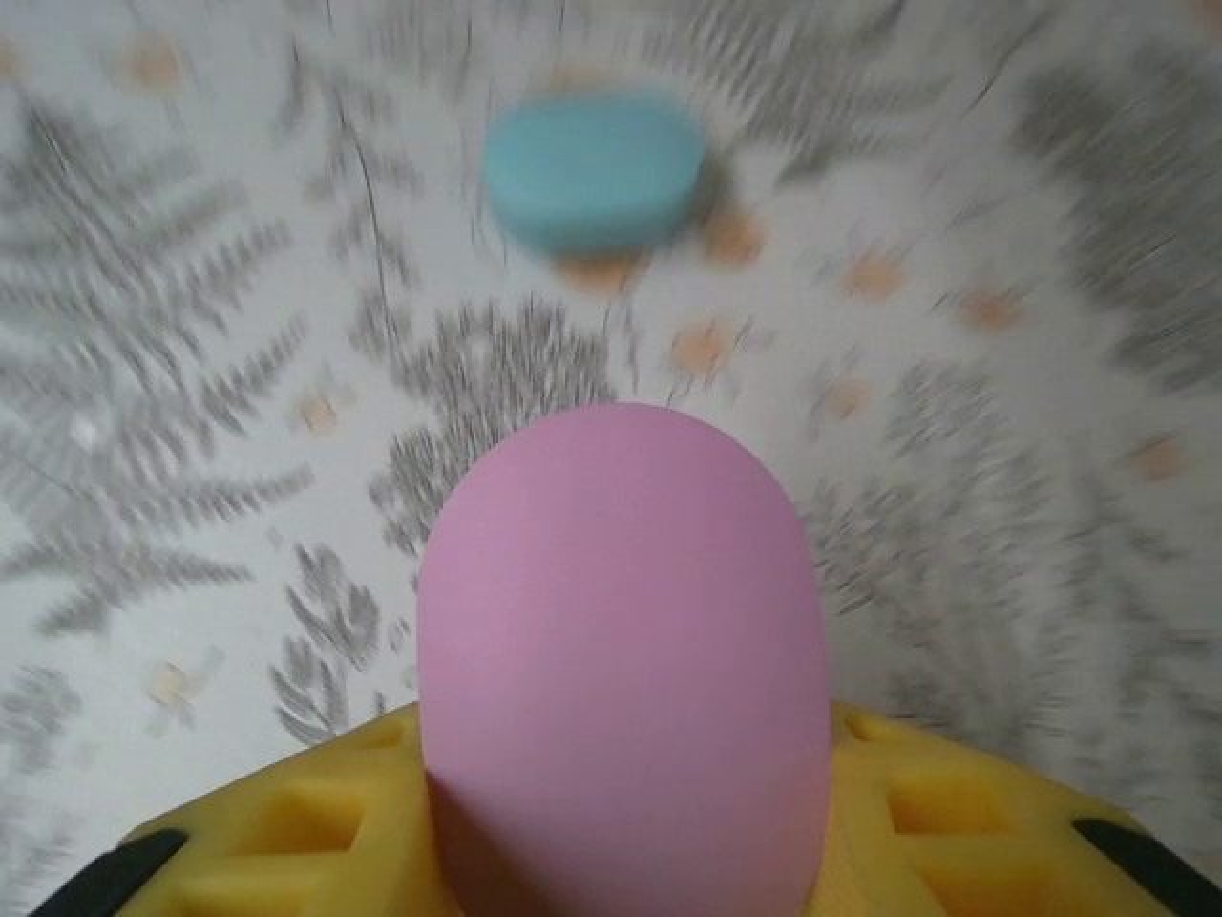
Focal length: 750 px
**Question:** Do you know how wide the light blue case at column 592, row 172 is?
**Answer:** About 5.8 centimetres

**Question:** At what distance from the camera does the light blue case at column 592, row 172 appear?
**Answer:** About 19.4 centimetres

